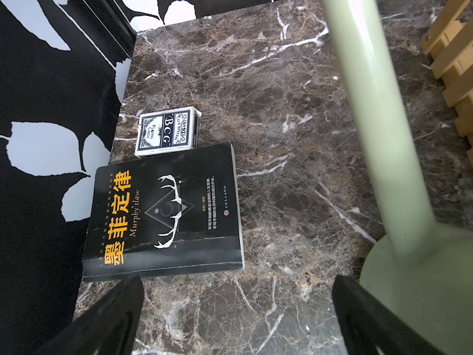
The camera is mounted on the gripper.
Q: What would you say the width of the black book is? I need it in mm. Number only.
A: 148
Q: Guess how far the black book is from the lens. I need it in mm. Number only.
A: 254
